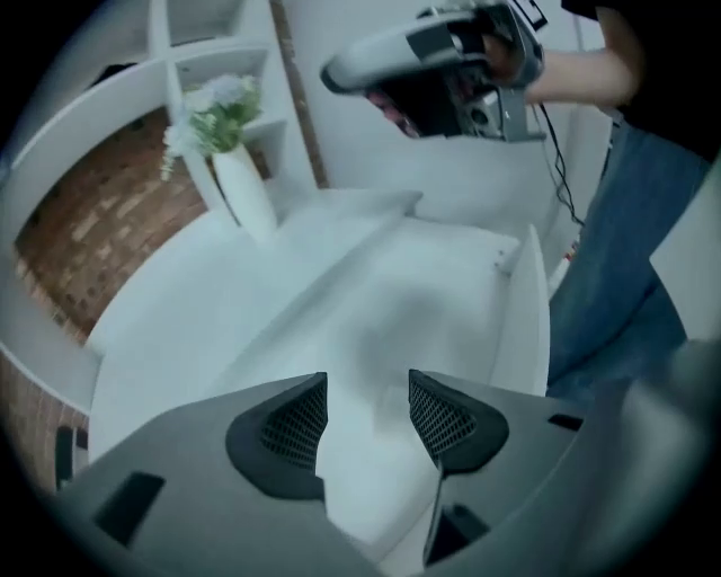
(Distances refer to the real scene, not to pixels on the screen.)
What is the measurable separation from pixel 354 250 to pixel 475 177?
57.0cm

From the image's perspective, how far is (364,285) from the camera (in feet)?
1.125

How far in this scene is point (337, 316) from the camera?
1.002 feet

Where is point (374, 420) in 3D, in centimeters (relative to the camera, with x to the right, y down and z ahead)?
(1.4, 17.6, 19.2)

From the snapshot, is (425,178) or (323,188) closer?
(425,178)

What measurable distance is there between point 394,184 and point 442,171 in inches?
8.18

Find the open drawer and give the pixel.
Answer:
(525, 319)

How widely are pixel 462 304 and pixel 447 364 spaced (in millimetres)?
110

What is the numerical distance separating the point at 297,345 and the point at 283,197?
564 mm

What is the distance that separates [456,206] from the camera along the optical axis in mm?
598

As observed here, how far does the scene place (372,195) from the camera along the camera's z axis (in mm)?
384

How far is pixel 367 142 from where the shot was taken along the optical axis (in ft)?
1.905

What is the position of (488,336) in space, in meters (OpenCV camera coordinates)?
(0.197, 0.077, 0.231)

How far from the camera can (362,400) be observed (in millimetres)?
211

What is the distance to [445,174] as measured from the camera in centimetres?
53.0

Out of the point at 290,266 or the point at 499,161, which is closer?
the point at 290,266

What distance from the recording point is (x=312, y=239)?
0.286 metres

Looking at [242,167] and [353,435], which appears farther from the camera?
[242,167]
